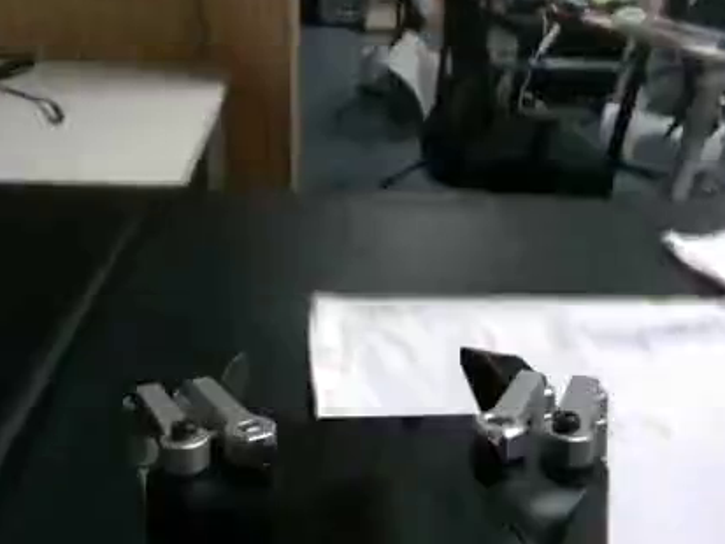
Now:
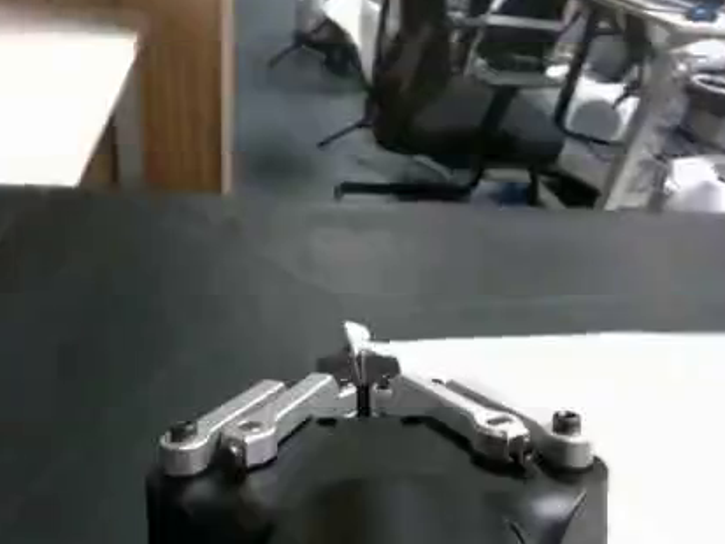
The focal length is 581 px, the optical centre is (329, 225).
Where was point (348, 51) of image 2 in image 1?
[408, 99]
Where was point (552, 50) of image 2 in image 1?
[612, 89]
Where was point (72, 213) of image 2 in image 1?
[187, 205]
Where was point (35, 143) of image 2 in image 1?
[155, 160]
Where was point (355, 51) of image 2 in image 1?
[414, 98]
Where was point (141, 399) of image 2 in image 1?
[235, 298]
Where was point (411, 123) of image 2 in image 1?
[463, 159]
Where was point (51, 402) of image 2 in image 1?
[181, 298]
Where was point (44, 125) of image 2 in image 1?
[160, 149]
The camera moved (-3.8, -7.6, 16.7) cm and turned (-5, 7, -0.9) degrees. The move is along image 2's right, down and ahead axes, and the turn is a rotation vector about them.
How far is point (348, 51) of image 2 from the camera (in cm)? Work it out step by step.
Match in image 1: (408, 99)
Lens distortion: small
Without the rotation = (408, 99) rotated by (5, -7, 0.9) degrees = (340, 47)
Disparity in x = 340 - 348 = -8 px, too small to triangulate
Depth ~ 350.8 cm
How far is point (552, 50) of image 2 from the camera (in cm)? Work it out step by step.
Match in image 1: (612, 89)
Lens distortion: small
Without the rotation = (612, 89) rotated by (5, -7, 0.9) degrees = (537, 46)
Disparity in x = 537 - 552 = -15 px
Pixels from centre = 537 - 329 = 208 px
Depth = (focal length * move right - pixels from centre * move ahead) / disparity = (581 * (-3.8) - 208 * 16.7) / (-15) = (-2207.8 - 3473.6) / (-15) = -5681.4 / (-15) = 378.8 cm
